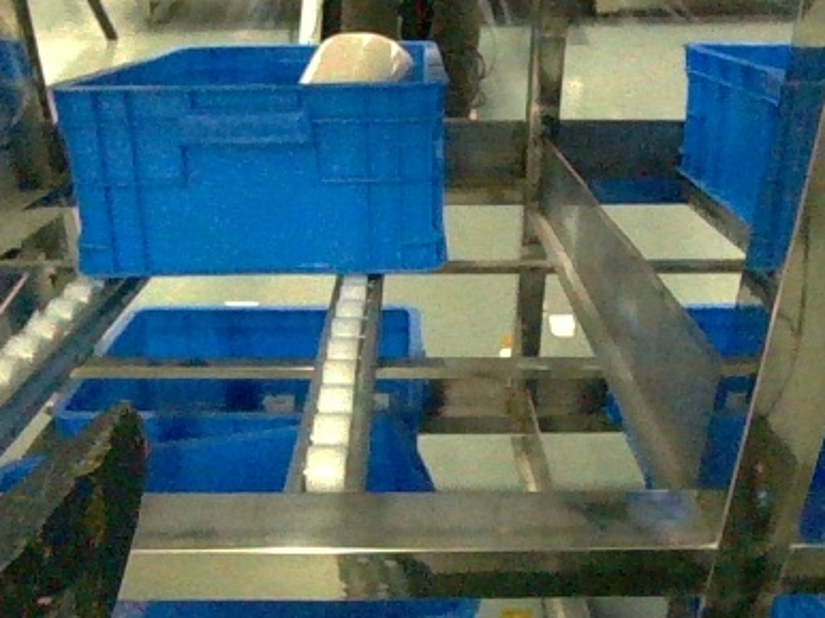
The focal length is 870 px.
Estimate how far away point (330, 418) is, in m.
0.54
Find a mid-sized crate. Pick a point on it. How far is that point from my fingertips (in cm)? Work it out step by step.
Where the fingertips would meet: at (507, 435), depth ≈ 10.0 cm
Mid-sized crate: at (255, 157), depth ≈ 70.1 cm
Forward = object depth - fingertip depth = 70.1 - 10.0 = 60.1 cm
Right of the fingertips ≈ -15.1 cm
Down from the fingertips ≈ -8.9 cm
Straight-line distance = √(forward² + right² + down²) = √(60.1² + (-15.1)² + (-8.9)²) = 62.6 cm
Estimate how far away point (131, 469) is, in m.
0.10
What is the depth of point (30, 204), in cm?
105.7
